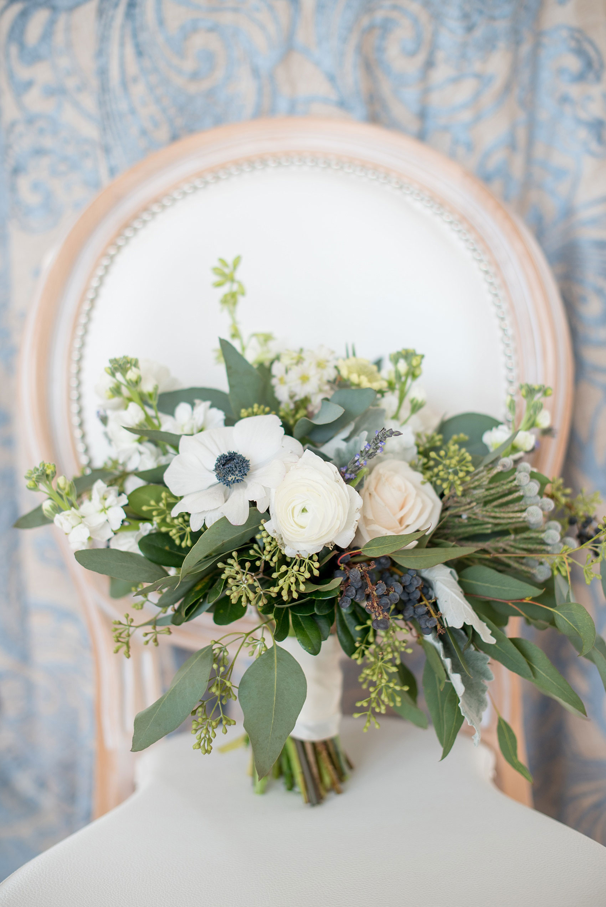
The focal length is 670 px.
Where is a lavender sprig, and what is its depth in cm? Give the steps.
Pixel: (367, 452)
Edges: (343, 477), (392, 428)
Size in the image = √((392 - 343)² + (477 - 428)²) = 69 px
True size ≈ 4.1 cm
Depth = focal length · true size / size in the image = 670 · 4.1 / 69 = 39.8 cm
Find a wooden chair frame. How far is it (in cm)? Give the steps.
Pixel: (63, 330)
Edges: (96, 814), (417, 145)
Size in the image = √((417 - 96)² + (814 - 145)²) = 742 px
True size ≈ 66.6 cm
Depth = focal length · true size / size in the image = 670 · 66.6 / 742 = 60.1 cm
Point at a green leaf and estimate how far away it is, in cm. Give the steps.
Pixel: (271, 704)
Edges: (261, 777), (278, 646)
Size in the image = √((278 - 261)² + (777 - 646)²) = 132 px
True size ≈ 7.4 cm
Depth = focal length · true size / size in the image = 670 · 7.4 / 132 = 37.6 cm
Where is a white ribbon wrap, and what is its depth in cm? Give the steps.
Pixel: (318, 689)
Edges: (320, 739), (322, 643)
Size in the image = √((322 - 320)² + (739 - 643)²) = 96 px
True size ≈ 7.5 cm
Depth = focal length · true size / size in the image = 670 · 7.5 / 96 = 52.3 cm
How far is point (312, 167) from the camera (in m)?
0.607
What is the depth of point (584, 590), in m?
0.691
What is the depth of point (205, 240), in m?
0.600
